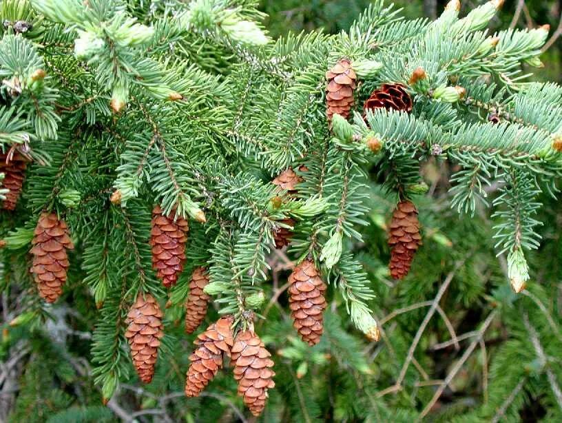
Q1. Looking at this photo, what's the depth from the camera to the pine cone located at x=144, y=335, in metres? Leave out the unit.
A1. 0.450

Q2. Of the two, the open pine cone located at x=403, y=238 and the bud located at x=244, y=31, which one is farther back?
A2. open pine cone

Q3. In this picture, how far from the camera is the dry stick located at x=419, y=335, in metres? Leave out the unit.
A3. 0.753

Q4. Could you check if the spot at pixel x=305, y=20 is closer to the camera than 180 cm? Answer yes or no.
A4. Yes

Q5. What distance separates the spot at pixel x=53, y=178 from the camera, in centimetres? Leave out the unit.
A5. 45.6

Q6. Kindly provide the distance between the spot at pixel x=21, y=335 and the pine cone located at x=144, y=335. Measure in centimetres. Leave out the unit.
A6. 30.6

